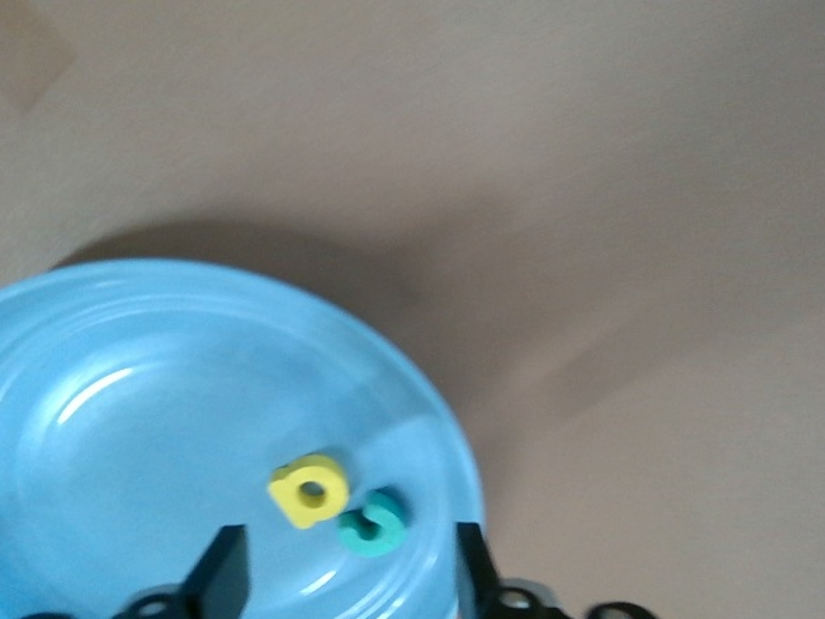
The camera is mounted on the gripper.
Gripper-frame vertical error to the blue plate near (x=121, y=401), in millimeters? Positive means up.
41
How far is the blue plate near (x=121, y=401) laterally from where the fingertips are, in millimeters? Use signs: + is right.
-79
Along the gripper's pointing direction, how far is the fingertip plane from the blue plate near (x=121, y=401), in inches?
0.9
